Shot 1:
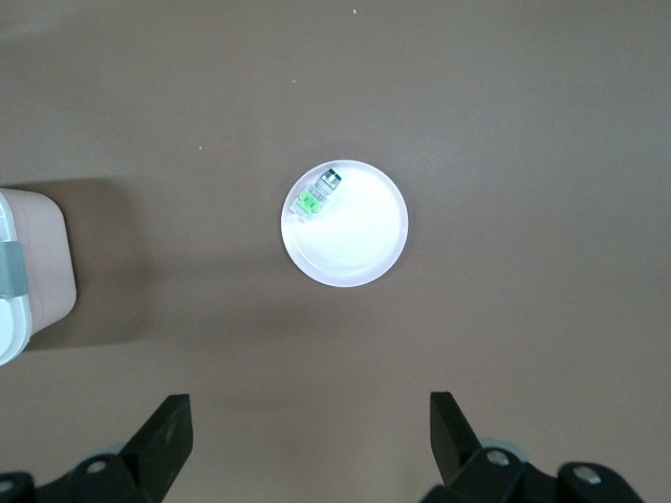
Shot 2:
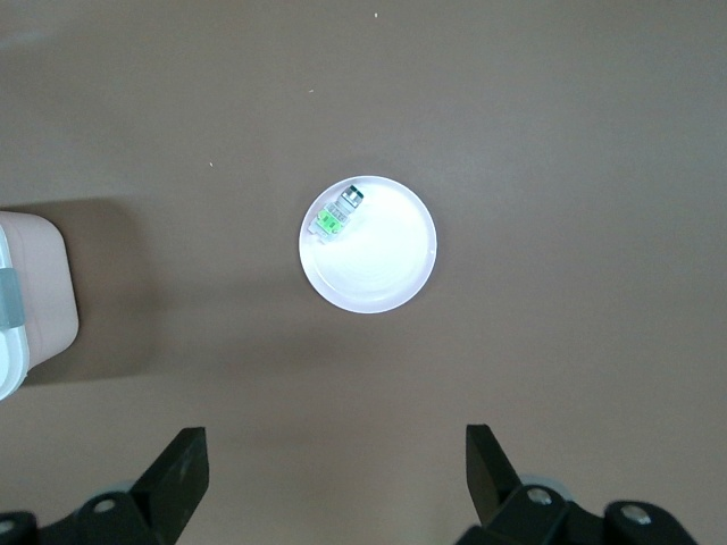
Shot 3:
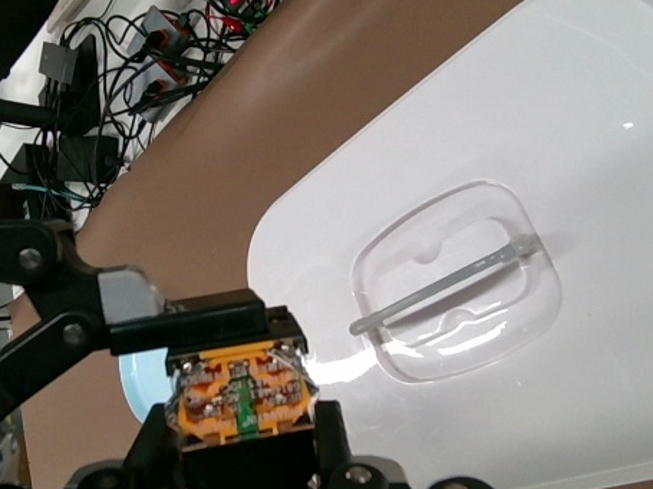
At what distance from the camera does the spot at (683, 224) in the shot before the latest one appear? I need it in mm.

595

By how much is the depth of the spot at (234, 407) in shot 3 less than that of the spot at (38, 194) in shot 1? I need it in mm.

448

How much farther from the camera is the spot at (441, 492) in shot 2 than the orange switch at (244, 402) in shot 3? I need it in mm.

519

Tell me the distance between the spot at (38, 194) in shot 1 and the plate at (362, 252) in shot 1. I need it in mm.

475

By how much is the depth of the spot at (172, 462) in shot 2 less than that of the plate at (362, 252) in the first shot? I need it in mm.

481

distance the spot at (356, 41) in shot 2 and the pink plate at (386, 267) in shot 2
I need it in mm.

301

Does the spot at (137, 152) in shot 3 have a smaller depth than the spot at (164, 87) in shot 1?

no

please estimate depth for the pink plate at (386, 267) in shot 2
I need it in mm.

603

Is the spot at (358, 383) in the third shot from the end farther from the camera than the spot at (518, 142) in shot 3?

yes

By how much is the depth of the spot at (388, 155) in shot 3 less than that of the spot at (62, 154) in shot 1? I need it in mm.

241

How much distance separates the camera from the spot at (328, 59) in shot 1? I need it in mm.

578

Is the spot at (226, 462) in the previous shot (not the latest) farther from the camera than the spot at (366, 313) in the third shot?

yes

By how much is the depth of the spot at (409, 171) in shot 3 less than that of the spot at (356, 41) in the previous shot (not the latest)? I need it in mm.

225

